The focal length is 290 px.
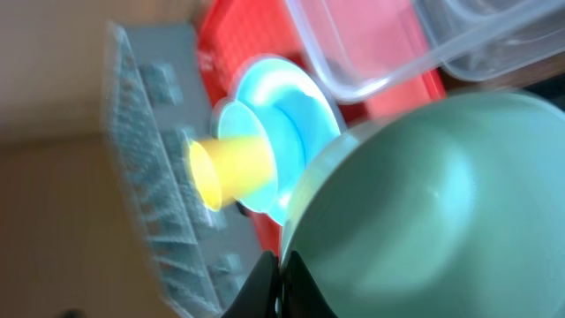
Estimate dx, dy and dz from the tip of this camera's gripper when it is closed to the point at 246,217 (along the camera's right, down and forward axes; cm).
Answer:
(-4.7, 4.9, 30.8)

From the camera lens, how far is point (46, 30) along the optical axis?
21.40 inches

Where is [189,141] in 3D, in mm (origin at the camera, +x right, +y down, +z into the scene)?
(-124, -22, 393)

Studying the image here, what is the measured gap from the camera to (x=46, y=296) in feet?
2.13

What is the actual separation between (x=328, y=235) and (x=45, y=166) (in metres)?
0.93

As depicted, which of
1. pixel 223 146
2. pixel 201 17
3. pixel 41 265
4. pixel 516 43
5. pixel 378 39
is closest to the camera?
pixel 516 43

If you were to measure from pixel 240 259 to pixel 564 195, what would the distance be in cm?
34.4

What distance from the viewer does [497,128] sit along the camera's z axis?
11.4cm

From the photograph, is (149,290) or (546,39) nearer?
(546,39)

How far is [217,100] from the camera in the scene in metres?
0.41

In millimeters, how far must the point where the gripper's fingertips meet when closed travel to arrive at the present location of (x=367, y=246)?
58

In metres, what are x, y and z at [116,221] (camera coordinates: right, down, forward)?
(-0.444, 0.171, 0.771)

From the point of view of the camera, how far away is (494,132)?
0.12 metres

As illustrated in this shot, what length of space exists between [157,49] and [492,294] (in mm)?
419

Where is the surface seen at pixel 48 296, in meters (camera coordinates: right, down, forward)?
(-0.532, 0.317, 0.651)

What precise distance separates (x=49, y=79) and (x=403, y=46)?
78.5 cm

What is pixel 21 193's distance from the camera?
0.73 meters

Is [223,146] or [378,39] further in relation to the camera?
[223,146]

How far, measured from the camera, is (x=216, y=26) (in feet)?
1.19

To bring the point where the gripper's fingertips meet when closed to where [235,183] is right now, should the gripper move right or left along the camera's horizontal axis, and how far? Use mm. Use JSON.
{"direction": "left", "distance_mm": 43}

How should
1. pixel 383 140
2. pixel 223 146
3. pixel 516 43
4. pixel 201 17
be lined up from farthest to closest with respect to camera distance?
1. pixel 201 17
2. pixel 223 146
3. pixel 516 43
4. pixel 383 140

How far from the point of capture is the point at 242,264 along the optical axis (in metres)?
0.39

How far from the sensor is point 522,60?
0.14 metres

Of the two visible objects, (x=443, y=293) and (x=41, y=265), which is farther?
(x=41, y=265)

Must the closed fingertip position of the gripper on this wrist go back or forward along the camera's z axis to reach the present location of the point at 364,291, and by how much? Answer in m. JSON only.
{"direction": "forward", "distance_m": 0.035}

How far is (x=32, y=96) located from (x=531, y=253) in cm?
93.7

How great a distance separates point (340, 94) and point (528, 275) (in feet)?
0.37
